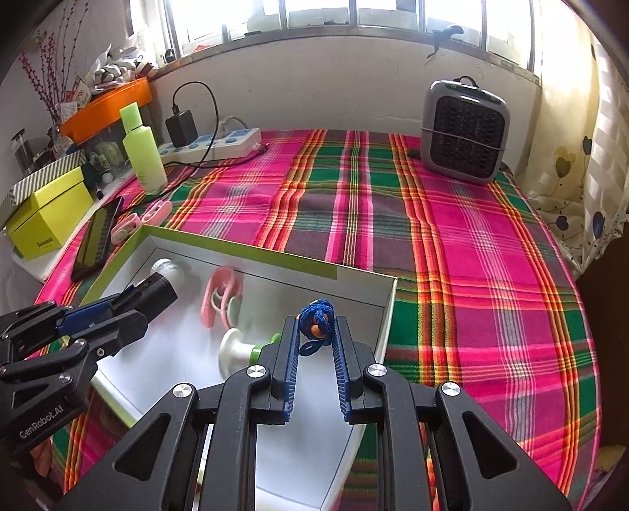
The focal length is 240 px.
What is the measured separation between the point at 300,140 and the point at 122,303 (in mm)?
366

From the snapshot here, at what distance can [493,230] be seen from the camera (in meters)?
0.210

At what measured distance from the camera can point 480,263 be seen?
18.3 centimetres

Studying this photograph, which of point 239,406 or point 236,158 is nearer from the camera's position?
point 239,406

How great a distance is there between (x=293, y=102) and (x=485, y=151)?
0.396 meters

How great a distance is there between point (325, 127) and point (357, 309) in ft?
1.486

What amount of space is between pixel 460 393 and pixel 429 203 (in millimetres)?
227

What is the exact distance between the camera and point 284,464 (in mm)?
102

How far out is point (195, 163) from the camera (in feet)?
1.197

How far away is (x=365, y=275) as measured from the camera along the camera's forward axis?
145 millimetres

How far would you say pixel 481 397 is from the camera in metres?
0.113

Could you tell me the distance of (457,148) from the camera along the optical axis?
240 mm

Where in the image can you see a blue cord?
(317, 320)

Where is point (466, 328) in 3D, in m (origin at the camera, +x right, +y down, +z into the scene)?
(0.113, 0.048, 0.148)

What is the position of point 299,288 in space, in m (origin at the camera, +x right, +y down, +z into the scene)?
(-0.010, 0.018, 0.179)

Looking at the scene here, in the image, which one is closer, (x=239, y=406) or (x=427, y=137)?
(x=239, y=406)

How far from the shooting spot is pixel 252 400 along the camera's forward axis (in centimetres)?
6.8

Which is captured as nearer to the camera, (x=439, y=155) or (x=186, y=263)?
(x=186, y=263)
